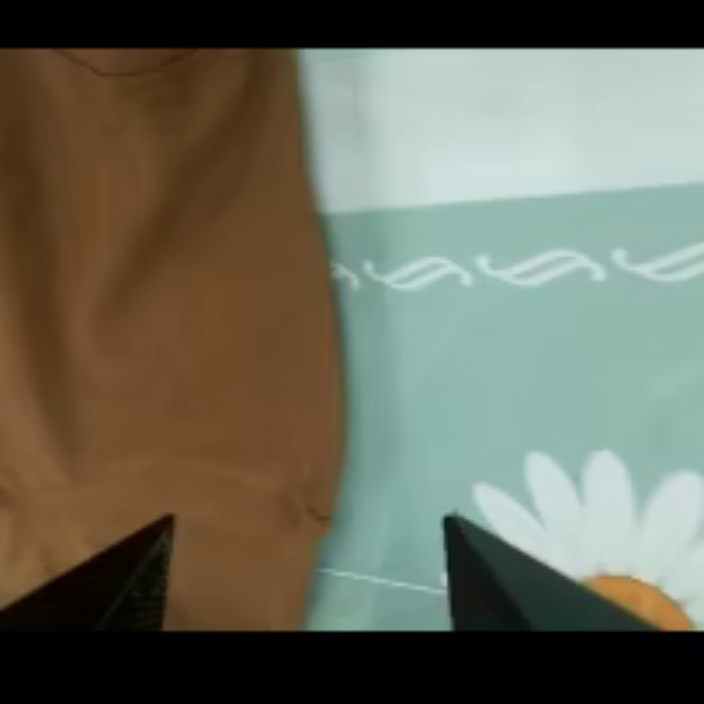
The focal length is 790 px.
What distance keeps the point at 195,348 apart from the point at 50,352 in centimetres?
7.2

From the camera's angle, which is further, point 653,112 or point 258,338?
point 258,338

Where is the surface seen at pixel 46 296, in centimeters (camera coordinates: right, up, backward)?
(-12.2, 2.2, -31.1)

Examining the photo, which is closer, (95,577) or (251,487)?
(95,577)

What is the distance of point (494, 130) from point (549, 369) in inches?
2.80

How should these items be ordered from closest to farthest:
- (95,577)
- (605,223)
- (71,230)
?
(95,577)
(605,223)
(71,230)

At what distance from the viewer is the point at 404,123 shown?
0.743 ft

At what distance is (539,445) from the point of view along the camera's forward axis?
252 mm

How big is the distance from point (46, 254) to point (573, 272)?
19.7 centimetres

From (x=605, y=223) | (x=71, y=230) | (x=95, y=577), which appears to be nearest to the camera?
(x=95, y=577)

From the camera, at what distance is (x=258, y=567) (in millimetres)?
326

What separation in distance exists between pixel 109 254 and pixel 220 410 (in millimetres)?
72

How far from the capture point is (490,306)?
240 millimetres

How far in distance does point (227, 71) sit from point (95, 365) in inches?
5.50

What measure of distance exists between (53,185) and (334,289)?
0.12 metres

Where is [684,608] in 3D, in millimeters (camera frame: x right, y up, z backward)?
(104, -80, -253)

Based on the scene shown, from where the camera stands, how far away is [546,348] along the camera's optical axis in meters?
0.24

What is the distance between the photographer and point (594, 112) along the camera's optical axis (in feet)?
0.67

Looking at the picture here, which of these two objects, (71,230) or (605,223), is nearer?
(605,223)

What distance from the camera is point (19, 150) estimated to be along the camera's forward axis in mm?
287

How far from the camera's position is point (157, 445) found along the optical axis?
0.33 metres

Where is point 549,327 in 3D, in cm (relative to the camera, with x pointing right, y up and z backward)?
(5.7, 0.7, -23.4)

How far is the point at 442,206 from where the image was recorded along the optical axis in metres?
0.23
